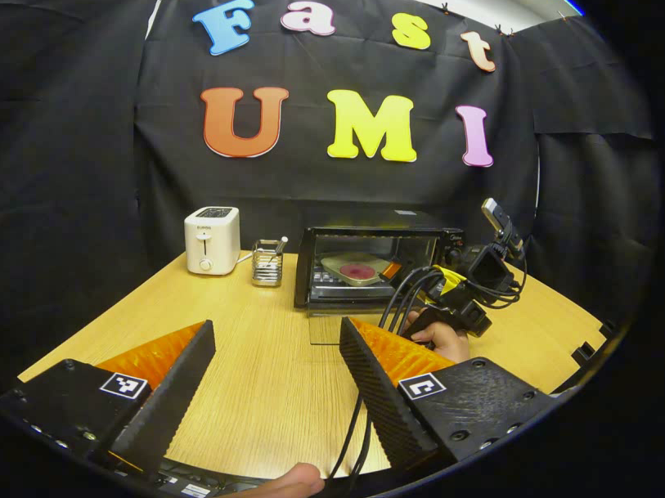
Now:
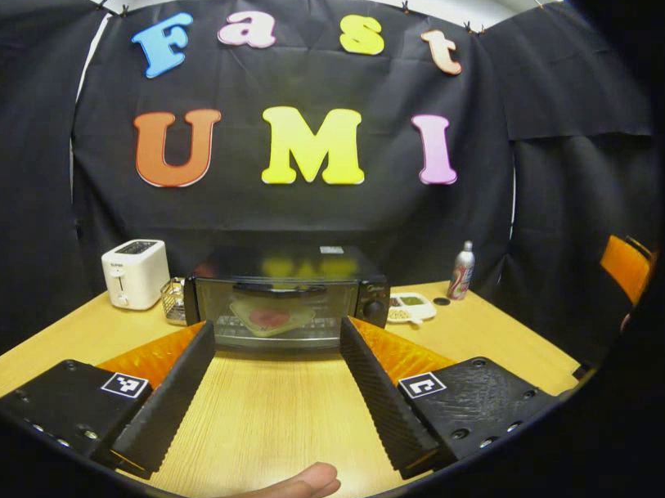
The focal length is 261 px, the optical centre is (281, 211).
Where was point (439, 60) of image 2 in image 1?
[477, 58]
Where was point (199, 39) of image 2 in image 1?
[262, 23]
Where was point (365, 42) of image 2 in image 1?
[414, 38]
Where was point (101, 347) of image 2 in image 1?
[182, 314]
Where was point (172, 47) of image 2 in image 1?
[236, 28]
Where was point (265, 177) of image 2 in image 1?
[330, 152]
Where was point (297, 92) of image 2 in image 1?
[357, 78]
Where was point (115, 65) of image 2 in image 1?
[175, 41]
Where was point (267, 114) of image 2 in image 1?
[331, 95]
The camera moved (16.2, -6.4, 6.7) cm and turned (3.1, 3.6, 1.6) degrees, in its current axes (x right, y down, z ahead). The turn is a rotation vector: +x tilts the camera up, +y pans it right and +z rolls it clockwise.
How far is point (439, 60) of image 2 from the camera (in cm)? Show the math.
Same point in image 1: (477, 58)
Lens distortion: too large to triangulate
Depth ≈ 78.0 cm
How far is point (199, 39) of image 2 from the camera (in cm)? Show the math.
Same point in image 1: (262, 23)
Lens distortion: too large to triangulate
Depth ≈ 75.7 cm
